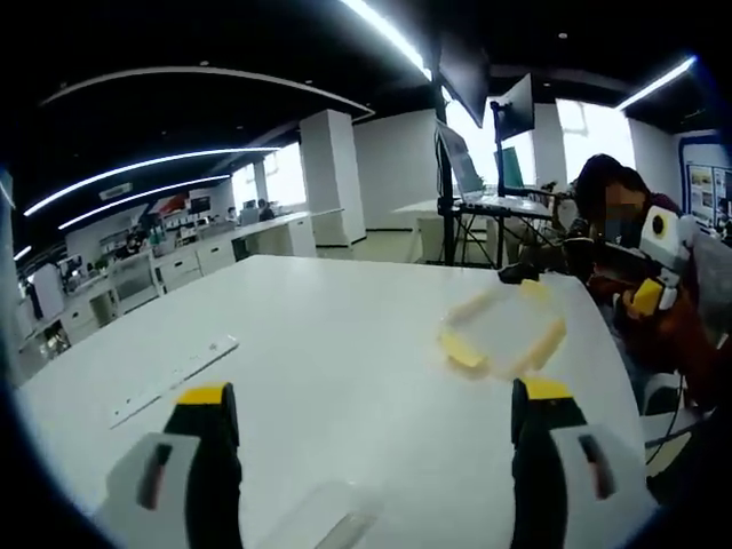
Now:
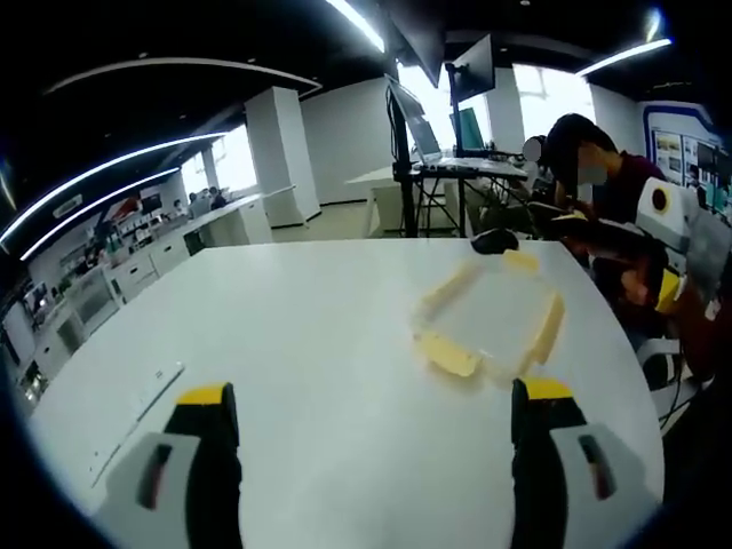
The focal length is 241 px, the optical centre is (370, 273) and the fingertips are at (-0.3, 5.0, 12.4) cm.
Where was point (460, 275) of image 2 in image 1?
[482, 297]
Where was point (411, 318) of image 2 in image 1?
[436, 331]
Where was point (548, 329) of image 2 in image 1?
[546, 345]
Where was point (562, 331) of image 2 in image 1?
[560, 347]
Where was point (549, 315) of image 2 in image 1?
[550, 333]
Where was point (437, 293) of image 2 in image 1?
[460, 308]
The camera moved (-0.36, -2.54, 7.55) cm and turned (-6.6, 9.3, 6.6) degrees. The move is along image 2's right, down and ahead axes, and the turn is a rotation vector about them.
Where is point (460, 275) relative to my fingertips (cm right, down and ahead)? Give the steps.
In image 1: (482, 297)
Lens distortion: too large to triangulate
Depth ~ 33.3 cm
Right of the camera ~ 13.1 cm
Down from the camera ~ 0.3 cm
From the fingertips = (right, down, depth) - fingertips = (13.1, 0.3, 33.3) - (-0.3, 5.0, 12.4) = (13.4, -4.7, 20.9) cm
Between the fingers? no
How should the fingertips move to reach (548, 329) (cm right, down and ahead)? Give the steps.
In image 1: (546, 345)
Lens distortion: too large to triangulate
Depth ~ 21.0 cm
Right of the camera ~ 20.0 cm
Down from the camera ~ 6.4 cm
From the fingertips = (right, down, depth) - fingertips = (20.0, 6.4, 21.0) - (-0.3, 5.0, 12.4) = (20.3, 1.4, 8.6) cm
Between the fingers? no
